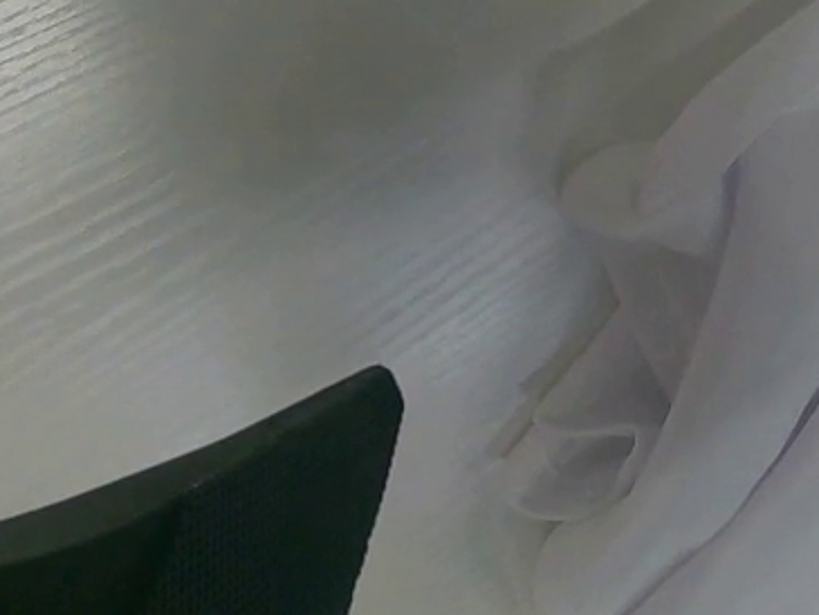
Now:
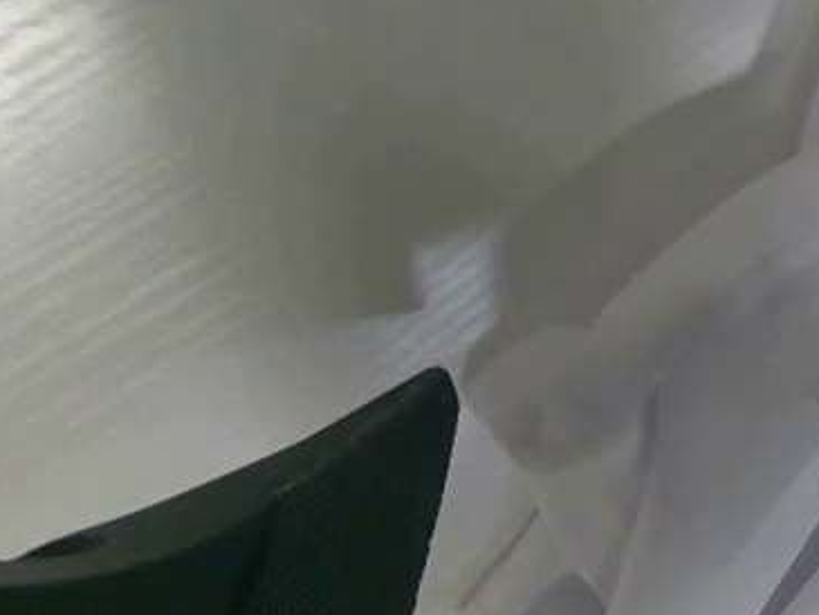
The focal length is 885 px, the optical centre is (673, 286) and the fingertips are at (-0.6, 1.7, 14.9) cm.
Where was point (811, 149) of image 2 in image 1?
out of view
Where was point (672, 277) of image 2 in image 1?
[739, 88]
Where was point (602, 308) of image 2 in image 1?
[673, 121]
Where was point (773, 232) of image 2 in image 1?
out of view
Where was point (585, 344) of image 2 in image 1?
[661, 151]
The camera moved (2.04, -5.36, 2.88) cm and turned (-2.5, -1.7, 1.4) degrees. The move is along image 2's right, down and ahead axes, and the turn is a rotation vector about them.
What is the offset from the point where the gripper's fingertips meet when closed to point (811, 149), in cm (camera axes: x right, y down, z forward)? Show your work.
Match in image 1: out of view, so can't triangulate
Depth ≈ 16.7 cm
Right of the camera = (x − centre x) × depth ÷ focal length = (811 − 673) × 16.7 ÷ 885 = 2.6 cm
Down from the camera = (y − centre y) × depth ÷ focal length = (149 − 286) × 16.7 ÷ 885 = -2.6 cm
Offset = (right, down, depth) − fingertips = (2.6, -2.6, 16.7) − (-0.6, 1.7, 14.9) = (3.2, -4.3, 1.8) cm
Between the fingers? no
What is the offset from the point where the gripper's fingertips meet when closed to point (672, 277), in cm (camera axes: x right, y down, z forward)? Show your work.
Match in image 1: (739, 88)
Lens distortion: small
With the camera's turn undone = (739, 88) rotated by (2.5, 1.7, -1.4) degrees = (761, 45)
Shift in y = 45 − 277 = -232 px
Pixels from centre = 45 − 286 = -241 px
Depth = (focal length × move down − pixels from centre × move ahead) ÷ shift = (885 × (-5.36) − (-241) × 2.88) ÷ (-232) = (-4743.6 − (-694.08)) ÷ (-232) = -4049.52 ÷ (-232) = 17.5 cm
Right of the camera = (x − centre x) × depth ÷ focal length = (672 − 673) × 17.5 ÷ 885 = 0.0 cm
Down from the camera = (y − centre y) × depth ÷ focal length = (277 − 286) × 17.5 ÷ 885 = -0.2 cm
Offset = (right, down, depth) − fingertips = (0.0, -0.2, 17.5) − (-0.6, 1.7, 14.9) = (0.6, -1.9, 2.6) cm
Between the fingers? no
